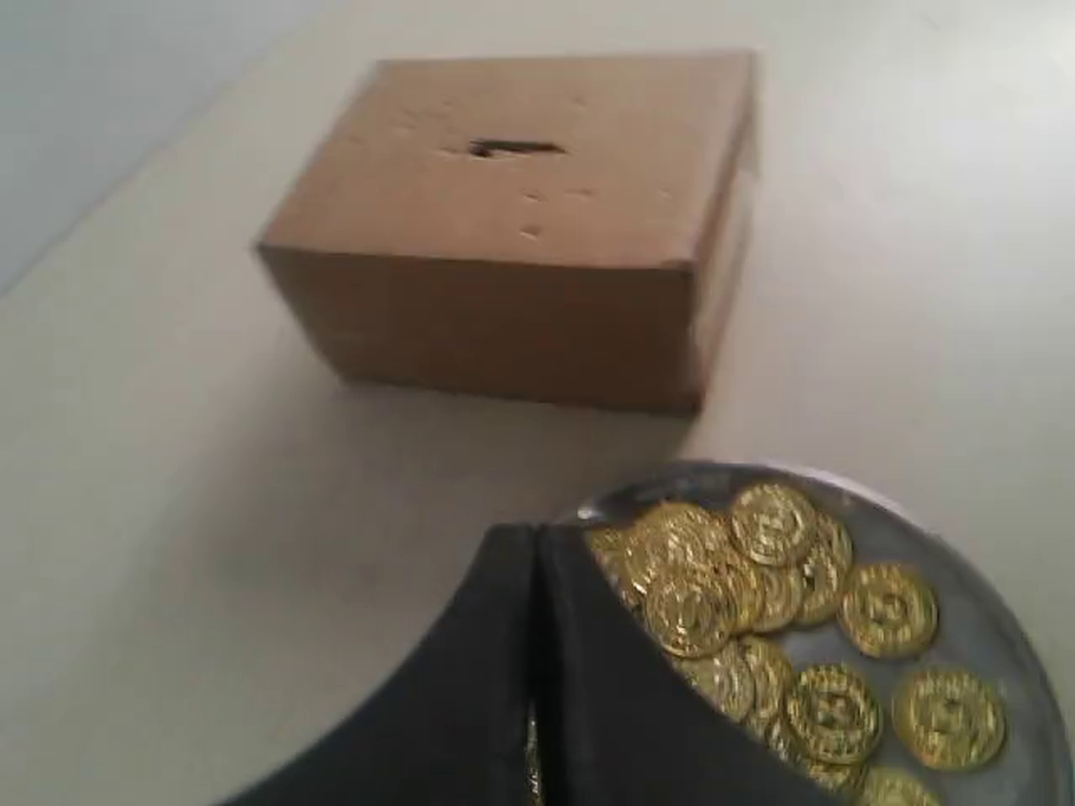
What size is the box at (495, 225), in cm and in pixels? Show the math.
Actual size: about 21.5 cm
Edge pixels: (275, 218), (745, 233)
Size in the image = sqrt((745 - 275)^2 + (233 - 218)^2) = 470 px
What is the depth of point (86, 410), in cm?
47.4
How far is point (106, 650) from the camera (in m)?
0.380
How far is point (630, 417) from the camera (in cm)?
38.1
